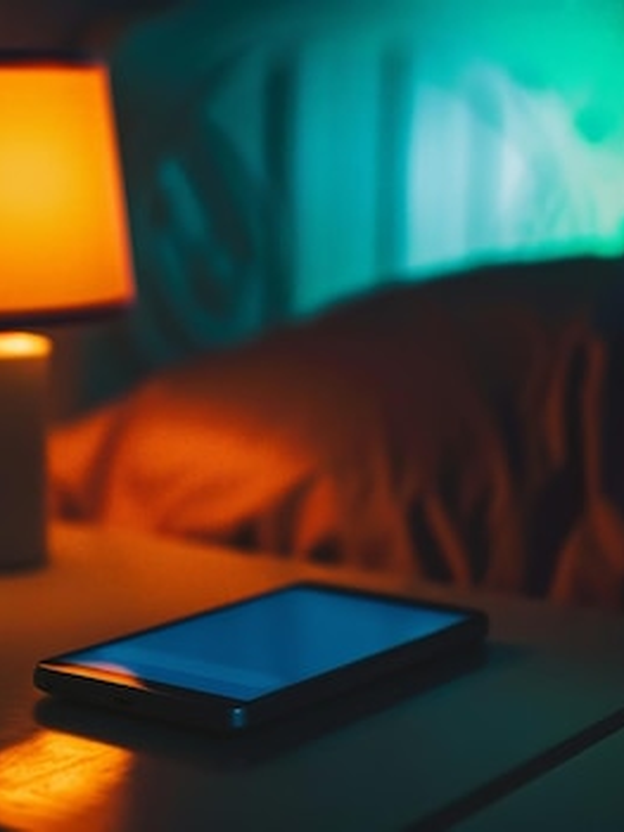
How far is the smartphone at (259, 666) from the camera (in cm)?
87.4
